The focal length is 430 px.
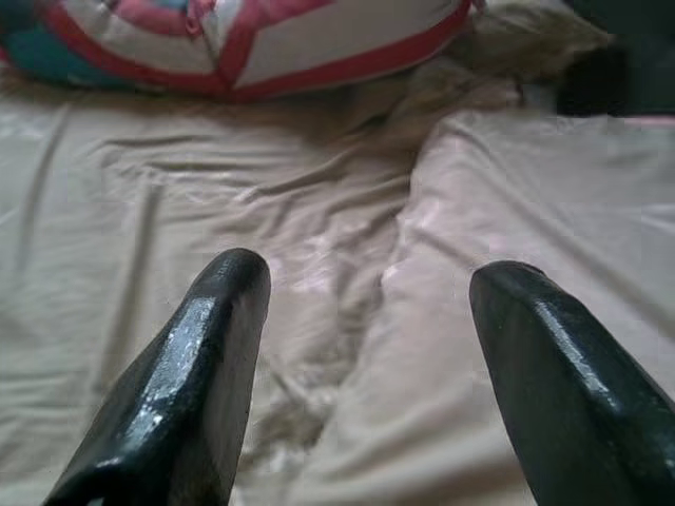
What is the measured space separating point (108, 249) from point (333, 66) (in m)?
0.416

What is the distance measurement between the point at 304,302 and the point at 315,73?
0.400 meters

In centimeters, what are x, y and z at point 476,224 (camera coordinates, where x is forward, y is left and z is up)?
(41.0, -13.2, 2.6)

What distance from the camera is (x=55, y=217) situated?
532 mm

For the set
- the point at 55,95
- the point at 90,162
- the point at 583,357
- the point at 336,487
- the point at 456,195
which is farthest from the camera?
the point at 55,95

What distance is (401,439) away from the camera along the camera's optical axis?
0.838 ft

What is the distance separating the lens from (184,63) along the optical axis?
2.315 ft

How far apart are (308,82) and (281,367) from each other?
1.603 feet

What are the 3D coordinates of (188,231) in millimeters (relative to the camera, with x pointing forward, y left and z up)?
(529, 189, 25)

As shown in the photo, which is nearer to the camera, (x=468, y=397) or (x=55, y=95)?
(x=468, y=397)

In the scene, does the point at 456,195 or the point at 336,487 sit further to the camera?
the point at 456,195

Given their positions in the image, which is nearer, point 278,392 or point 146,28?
point 278,392

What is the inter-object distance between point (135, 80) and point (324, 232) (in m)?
0.487

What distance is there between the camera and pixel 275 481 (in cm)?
32.2

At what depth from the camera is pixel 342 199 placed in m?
0.586

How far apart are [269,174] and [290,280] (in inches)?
8.24

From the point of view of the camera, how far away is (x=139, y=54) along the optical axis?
2.312ft

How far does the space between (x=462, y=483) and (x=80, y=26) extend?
0.843 meters

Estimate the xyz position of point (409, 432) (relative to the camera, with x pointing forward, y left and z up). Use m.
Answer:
(0.258, -0.043, -0.111)

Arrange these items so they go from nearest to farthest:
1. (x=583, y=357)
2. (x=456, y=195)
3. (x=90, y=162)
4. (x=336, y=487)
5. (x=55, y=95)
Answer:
(x=583, y=357) < (x=336, y=487) < (x=456, y=195) < (x=90, y=162) < (x=55, y=95)

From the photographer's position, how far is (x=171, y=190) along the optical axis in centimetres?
58.2

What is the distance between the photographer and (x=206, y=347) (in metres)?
0.063

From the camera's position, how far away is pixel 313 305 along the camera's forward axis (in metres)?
0.447
